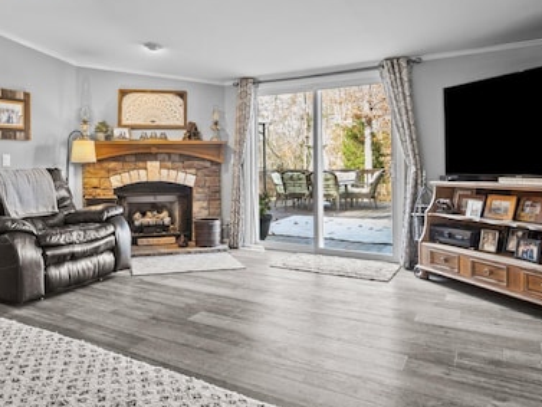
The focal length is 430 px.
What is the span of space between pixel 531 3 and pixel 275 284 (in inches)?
119

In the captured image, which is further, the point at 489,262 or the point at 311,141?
the point at 311,141

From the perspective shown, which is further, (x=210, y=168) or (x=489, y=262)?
(x=210, y=168)

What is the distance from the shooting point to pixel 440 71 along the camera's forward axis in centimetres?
479

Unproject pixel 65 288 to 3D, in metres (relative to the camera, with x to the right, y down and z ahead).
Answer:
(-1.78, 0.73, 3.58)

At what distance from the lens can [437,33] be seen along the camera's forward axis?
4.12 metres

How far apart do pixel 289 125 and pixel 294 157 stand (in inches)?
16.6

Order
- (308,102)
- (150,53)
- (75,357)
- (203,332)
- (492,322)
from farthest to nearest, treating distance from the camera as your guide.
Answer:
(308,102), (150,53), (492,322), (203,332), (75,357)

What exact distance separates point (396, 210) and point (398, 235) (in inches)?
10.8

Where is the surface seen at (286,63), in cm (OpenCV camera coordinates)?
(17, -166, 509)

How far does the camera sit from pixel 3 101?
13.3ft

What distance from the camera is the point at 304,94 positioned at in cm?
560

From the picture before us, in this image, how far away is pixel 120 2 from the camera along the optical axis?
3.34m

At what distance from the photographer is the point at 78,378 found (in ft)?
6.84

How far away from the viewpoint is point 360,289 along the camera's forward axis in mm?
4016

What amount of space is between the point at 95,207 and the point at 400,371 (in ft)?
10.1

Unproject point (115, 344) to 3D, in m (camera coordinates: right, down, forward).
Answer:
(-0.95, 0.85, 2.57)

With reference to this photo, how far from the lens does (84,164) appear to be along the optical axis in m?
5.21

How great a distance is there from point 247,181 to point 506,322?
339 cm

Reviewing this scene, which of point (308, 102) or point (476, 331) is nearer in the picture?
point (476, 331)

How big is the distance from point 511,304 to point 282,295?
1784 millimetres

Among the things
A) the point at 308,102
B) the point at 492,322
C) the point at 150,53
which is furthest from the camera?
the point at 308,102

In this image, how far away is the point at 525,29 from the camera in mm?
4054
